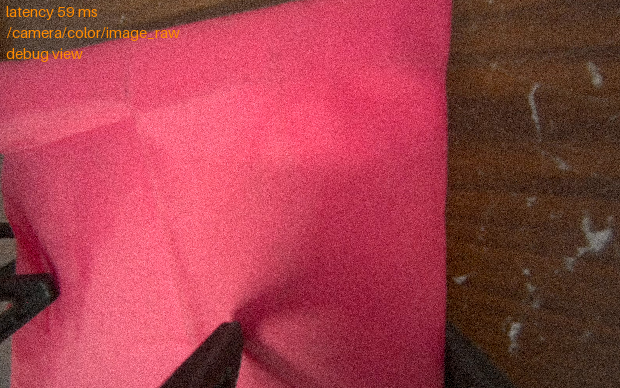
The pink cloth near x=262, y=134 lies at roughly 0.09 meters from the camera.
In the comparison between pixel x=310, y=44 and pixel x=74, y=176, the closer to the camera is pixel x=310, y=44.
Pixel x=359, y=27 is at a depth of 0.08 meters.
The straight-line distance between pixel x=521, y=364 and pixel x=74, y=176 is 0.19 meters.
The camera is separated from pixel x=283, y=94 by 0.08 meters.
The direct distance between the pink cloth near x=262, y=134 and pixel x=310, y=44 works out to 0.03 meters.
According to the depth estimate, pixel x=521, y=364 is 0.08 meters from the camera.
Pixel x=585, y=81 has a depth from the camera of 0.07 meters.
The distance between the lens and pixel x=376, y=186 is 0.08 meters.
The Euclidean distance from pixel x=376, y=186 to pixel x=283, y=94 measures 0.04 meters.
